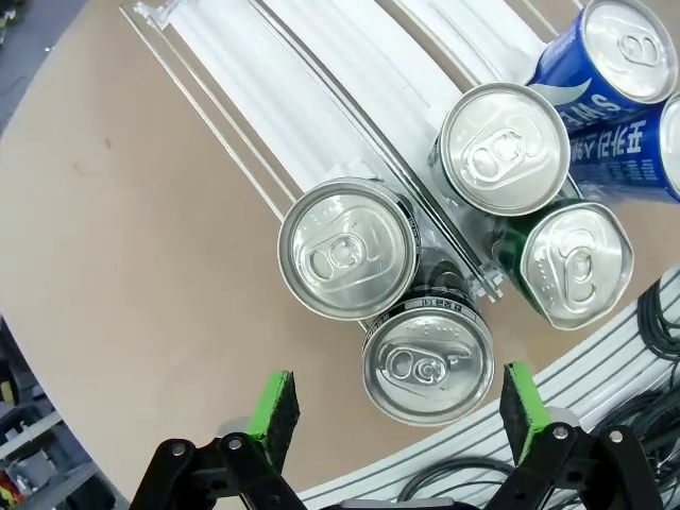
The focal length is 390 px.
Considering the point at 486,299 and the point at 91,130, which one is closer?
the point at 486,299

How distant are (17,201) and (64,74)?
0.582 feet

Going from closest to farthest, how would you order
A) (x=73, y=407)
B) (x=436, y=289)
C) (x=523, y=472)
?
1. (x=523, y=472)
2. (x=436, y=289)
3. (x=73, y=407)

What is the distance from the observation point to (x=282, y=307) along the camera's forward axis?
315 millimetres

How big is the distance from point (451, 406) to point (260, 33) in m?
0.292

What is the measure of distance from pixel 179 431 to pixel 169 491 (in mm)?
352

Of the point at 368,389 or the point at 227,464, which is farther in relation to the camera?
the point at 368,389

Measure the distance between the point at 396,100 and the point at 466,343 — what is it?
189mm

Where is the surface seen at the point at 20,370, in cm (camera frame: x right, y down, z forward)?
(-135.2, 46.9, 117.6)

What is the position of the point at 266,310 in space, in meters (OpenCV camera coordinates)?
(-0.062, 0.043, 0.319)

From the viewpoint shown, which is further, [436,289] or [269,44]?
[269,44]

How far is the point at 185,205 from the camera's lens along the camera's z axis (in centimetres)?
31.7

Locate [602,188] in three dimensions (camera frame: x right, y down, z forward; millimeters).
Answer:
(159, -43, 192)

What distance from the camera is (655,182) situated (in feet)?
0.416

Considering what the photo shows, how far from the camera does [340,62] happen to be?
0.856 feet

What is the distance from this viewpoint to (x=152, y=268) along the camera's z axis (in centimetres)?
33.6

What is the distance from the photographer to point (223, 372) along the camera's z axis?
34.1cm

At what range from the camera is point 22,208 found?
14.56 inches

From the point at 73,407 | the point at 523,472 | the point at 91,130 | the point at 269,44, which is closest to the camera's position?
the point at 523,472

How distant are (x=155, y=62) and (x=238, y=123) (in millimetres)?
117

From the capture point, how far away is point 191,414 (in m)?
0.361

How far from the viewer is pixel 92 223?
0.344 metres

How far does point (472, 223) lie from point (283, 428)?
201 mm
